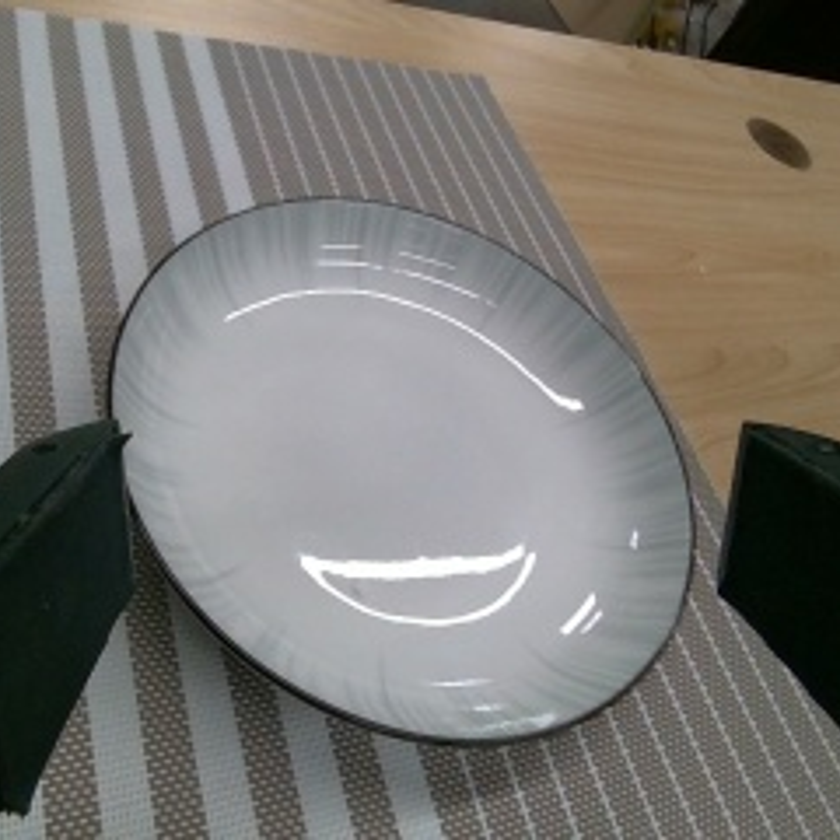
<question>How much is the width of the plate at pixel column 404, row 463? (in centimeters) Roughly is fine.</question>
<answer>The plate at pixel column 404, row 463: about 17 centimeters.</answer>
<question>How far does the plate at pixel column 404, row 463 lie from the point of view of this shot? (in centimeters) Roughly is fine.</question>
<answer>24 centimeters or so.</answer>
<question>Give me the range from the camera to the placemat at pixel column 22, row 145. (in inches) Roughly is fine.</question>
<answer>Estimated at 11 inches.</answer>
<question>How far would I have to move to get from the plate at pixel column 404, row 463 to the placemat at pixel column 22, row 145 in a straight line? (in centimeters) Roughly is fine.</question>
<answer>Estimated: 18 centimeters.</answer>
